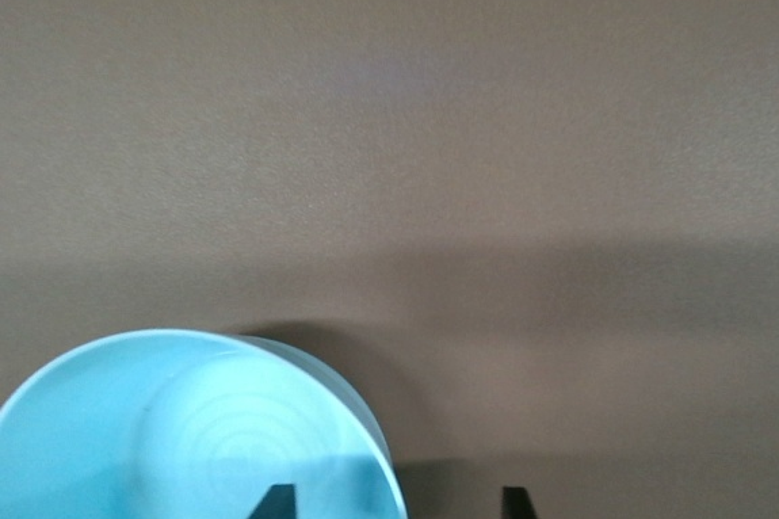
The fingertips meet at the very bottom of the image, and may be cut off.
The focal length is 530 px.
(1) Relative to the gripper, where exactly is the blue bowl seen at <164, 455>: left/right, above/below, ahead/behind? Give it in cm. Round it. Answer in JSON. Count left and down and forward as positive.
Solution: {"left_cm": 8, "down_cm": -1, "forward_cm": 2}
